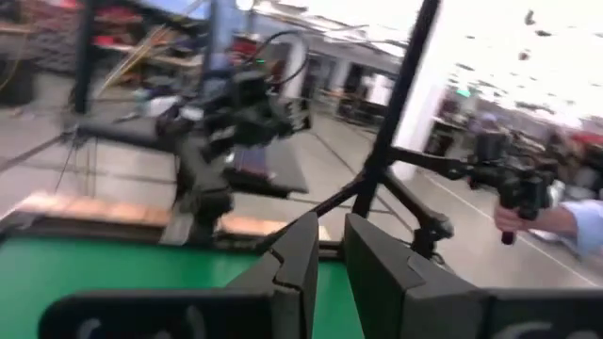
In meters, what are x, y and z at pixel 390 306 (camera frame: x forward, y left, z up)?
(0.065, -0.018, -0.029)

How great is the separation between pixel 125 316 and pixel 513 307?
0.045 metres

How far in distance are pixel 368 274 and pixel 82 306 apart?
0.061 metres

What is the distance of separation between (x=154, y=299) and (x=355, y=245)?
6.3 cm

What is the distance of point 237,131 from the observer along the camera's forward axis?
0.535 meters

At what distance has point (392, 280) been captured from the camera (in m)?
0.063

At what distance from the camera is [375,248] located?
77mm

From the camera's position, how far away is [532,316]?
3.5cm

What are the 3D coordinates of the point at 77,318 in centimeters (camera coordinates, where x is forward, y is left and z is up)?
(3.6, 2.7, -1.7)

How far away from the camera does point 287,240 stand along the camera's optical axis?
8.0 cm

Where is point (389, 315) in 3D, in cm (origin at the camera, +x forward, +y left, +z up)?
(6.6, -1.8, -3.1)

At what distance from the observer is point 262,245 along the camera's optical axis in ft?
2.551

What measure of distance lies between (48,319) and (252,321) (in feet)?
0.078

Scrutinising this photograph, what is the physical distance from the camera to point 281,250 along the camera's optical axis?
0.076 meters

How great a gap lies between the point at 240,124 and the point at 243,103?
1.48 inches

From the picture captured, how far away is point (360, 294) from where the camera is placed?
0.283 ft

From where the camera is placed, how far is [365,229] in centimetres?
9.1

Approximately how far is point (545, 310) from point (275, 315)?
0.031 m
